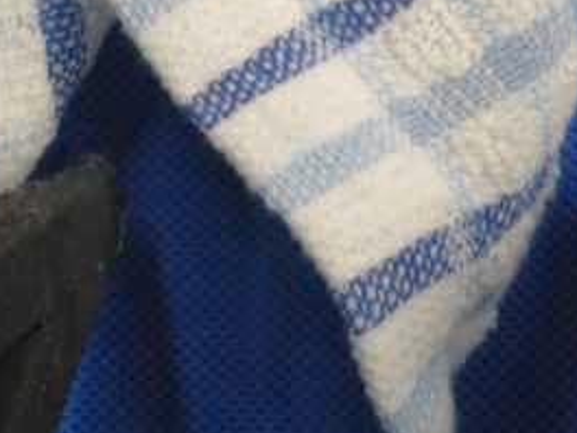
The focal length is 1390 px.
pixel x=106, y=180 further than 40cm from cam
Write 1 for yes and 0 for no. 0
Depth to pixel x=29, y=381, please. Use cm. ~14.1cm
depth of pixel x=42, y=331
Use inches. ~5.7in
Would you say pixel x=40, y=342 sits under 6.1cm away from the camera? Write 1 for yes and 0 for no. 0
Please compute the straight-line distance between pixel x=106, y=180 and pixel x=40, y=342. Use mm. ~24mm
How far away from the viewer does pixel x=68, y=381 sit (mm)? ~152mm
